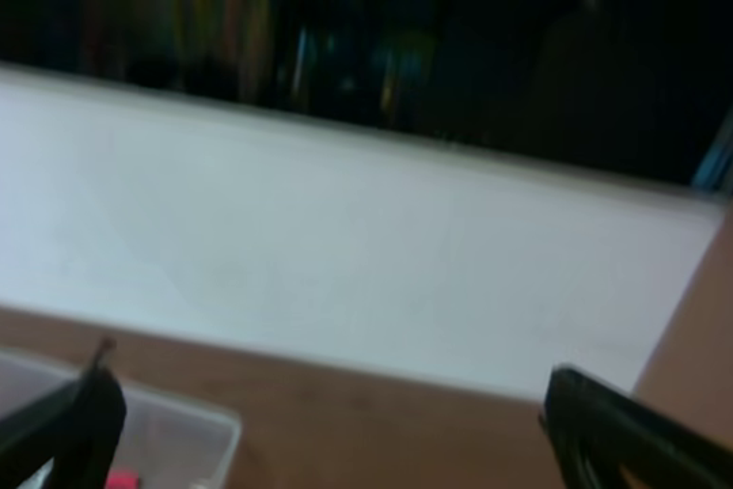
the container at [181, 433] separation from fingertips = 449mm
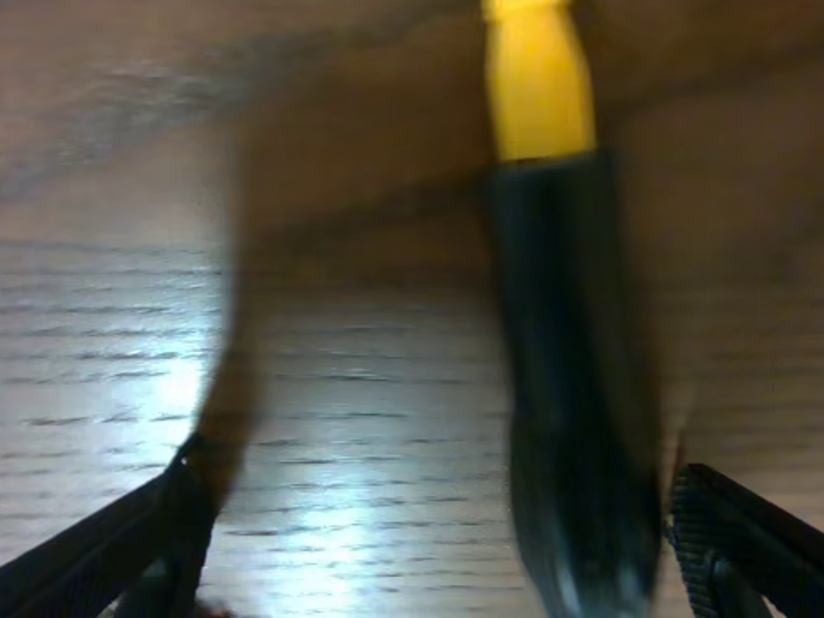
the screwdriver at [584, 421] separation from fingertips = 35mm
